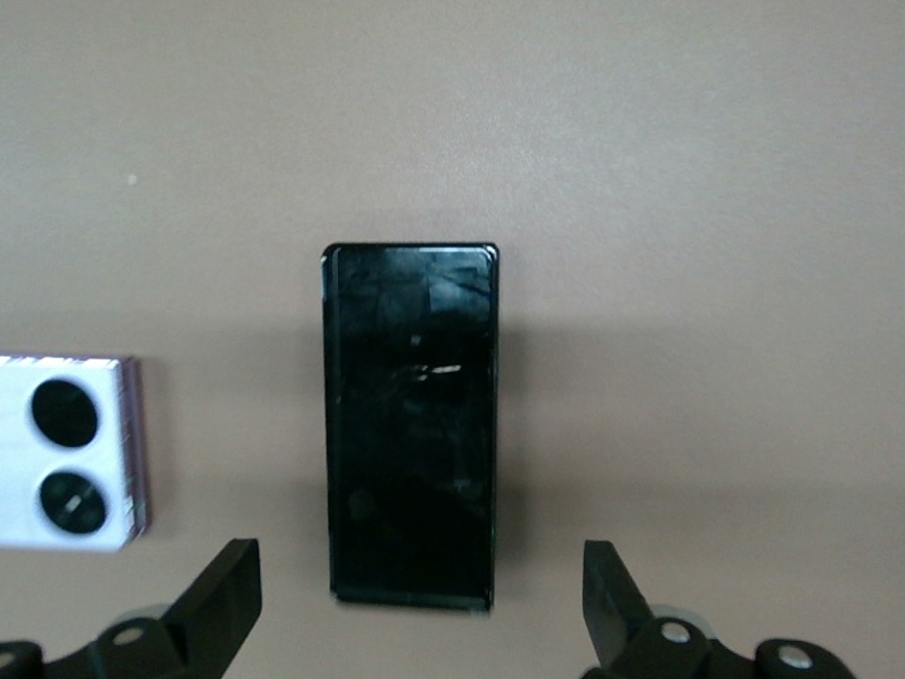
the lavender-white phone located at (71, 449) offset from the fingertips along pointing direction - 6.8 cm
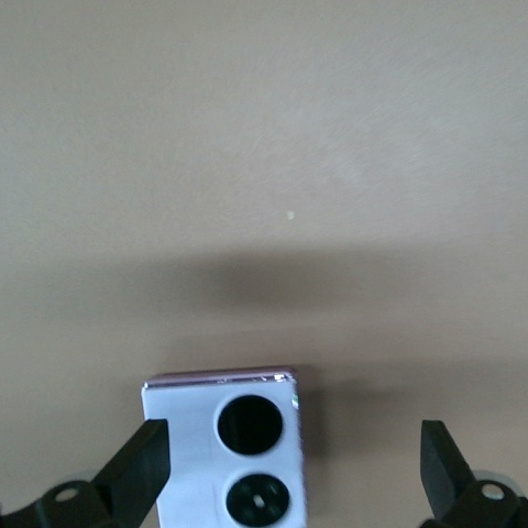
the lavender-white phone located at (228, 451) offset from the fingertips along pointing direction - 4.0 cm
